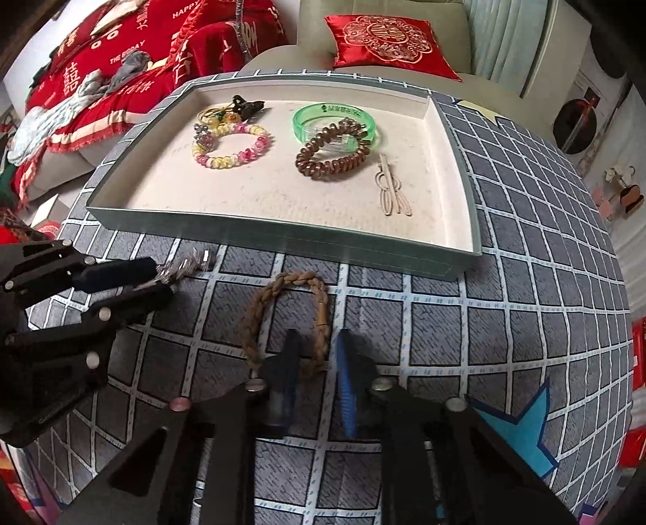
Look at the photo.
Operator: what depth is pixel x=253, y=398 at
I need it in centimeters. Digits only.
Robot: 7.3
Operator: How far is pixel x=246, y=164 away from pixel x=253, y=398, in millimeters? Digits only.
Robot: 175
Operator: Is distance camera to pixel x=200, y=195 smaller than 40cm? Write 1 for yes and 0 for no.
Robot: 1
